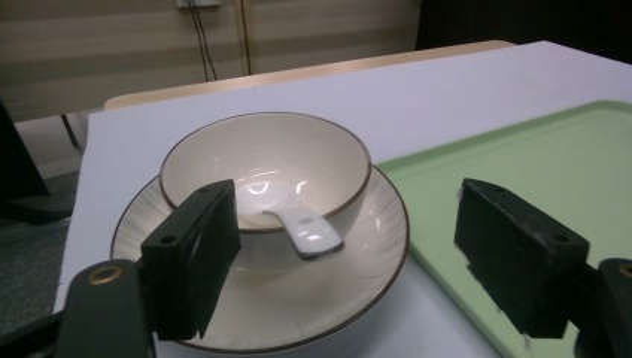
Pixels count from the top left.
Input: Can you tell how far the bowl seen at (266, 169) is from the camera?
Options: 8.7 inches | 16.6 inches | 31.8 inches
Output: 8.7 inches
Input: Give me the depth of the spot at pixel (43, 240).
Options: 41.0 inches | 76.2 inches
Output: 41.0 inches
Input: Any idea how far the plate seen at (358, 261) is from the bowl seen at (266, 169)?
Options: 5.4 inches | 3.4 inches
Output: 3.4 inches
Input: what depth is the spot at pixel (115, 146) at
Options: 22.3 inches | 12.3 inches
Output: 12.3 inches
Input: Depth comparison between the spot at pixel (555, 293) and the spot at pixel (519, 60): which is farther?
Options: the spot at pixel (519, 60) | the spot at pixel (555, 293)
Output: the spot at pixel (519, 60)
Input: Taking 3.7 inches as the threshold, is the spoon seen at (306, 230) beyond it from the camera?
Options: No | Yes
Output: Yes
Input: Is the spot at pixel (359, 24) further back in the scene than the plate seen at (358, 261)?
Options: No | Yes
Output: Yes
